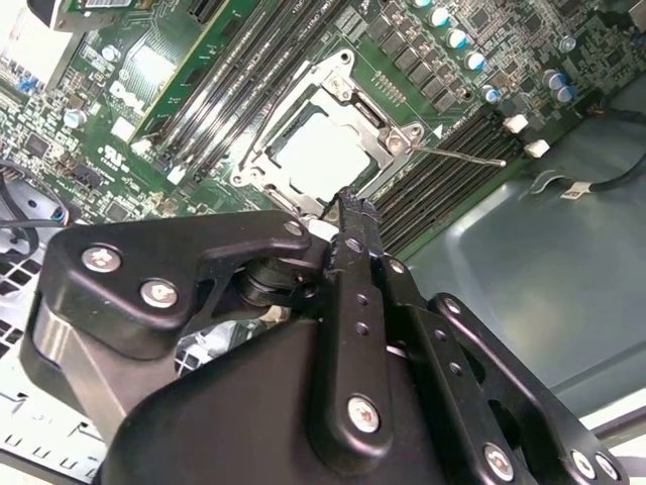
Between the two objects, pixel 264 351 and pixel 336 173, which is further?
pixel 336 173

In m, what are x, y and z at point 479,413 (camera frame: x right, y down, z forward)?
(0.029, 0.032, 0.073)

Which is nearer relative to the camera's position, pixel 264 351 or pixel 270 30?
pixel 264 351

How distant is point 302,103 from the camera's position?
0.709ft

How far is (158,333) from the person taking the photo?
0.067 m

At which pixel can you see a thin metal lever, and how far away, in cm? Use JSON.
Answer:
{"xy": [459, 155], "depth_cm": 22.8}

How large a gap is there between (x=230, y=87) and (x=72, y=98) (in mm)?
89

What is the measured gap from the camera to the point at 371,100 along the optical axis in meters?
0.217

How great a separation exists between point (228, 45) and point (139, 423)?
0.195m

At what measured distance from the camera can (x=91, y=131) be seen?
9.16 inches

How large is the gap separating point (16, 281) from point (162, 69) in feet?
0.600

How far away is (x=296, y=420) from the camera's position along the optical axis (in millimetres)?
64

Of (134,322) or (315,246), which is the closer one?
(134,322)

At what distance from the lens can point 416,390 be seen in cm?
8.2

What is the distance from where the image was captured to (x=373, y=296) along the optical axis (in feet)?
0.316

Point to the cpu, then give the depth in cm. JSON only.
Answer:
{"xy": [318, 153], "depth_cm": 22.7}

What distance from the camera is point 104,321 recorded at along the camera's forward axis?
6.6 cm

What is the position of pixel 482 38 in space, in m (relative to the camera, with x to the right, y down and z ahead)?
(0.082, -0.102, 0.200)

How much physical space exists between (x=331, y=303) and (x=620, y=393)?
10.4cm
